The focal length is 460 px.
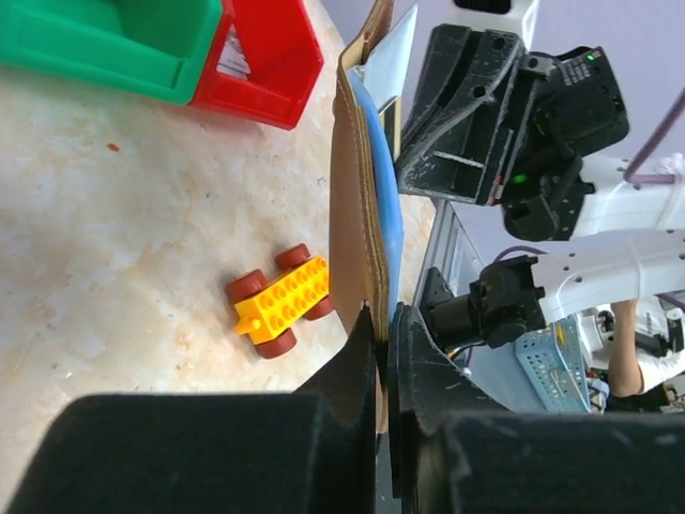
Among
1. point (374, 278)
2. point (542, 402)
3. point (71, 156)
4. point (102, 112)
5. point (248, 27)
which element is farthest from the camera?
point (542, 402)

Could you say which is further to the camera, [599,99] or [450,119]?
[599,99]

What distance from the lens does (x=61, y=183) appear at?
269 millimetres

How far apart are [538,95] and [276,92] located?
8.72 inches

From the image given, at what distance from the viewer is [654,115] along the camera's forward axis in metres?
0.631

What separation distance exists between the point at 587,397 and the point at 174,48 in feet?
3.094

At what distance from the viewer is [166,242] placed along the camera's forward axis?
31.1cm

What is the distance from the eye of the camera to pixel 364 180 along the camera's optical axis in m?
0.124

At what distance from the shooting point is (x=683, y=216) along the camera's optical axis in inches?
14.74

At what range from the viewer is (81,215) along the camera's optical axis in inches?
10.70

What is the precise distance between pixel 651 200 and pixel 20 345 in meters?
0.442

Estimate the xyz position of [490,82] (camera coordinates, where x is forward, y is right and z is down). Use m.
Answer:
(0.253, 0.084, -0.098)

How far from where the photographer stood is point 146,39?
0.320m

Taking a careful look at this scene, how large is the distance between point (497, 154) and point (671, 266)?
290 mm

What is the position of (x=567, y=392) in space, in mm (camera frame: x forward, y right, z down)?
(863, 443, 266)

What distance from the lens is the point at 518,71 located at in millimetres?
269

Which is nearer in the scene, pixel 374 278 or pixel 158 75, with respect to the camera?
pixel 374 278
